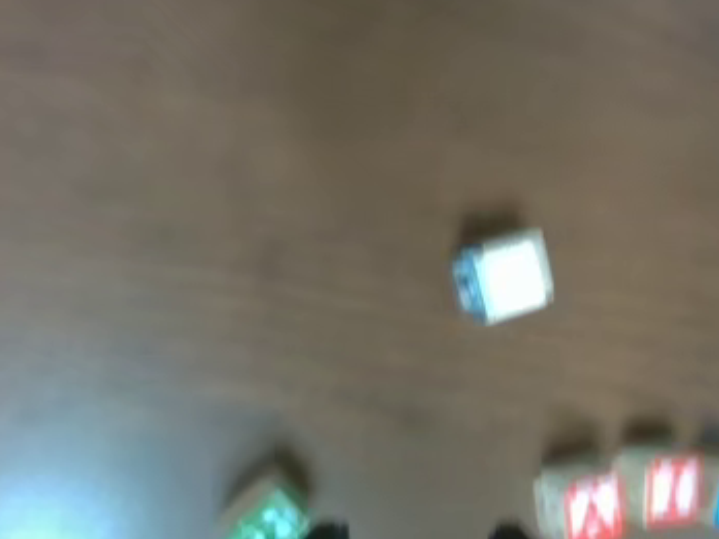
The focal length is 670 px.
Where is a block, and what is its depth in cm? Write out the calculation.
Location: (501, 267)
Edge pixels: (458, 291), (549, 265)
Apparent size = sqrt((549 - 458)^2 + (291 - 265)^2) = 95 px
Actual size: about 4.4 cm
Distance from the camera = focal length * actual size / apparent size = 670 * 4.4 / 95 = 31.0 cm
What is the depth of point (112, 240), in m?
0.271
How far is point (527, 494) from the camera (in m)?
0.339
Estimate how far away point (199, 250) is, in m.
0.282
